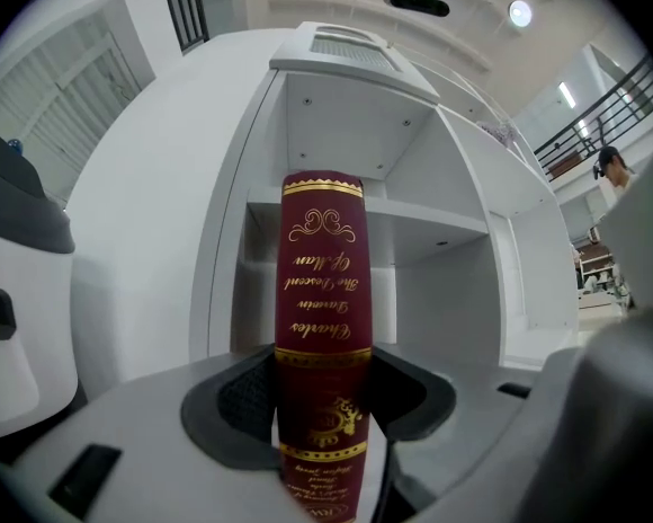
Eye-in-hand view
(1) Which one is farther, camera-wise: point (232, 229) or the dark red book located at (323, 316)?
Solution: Point (232, 229).
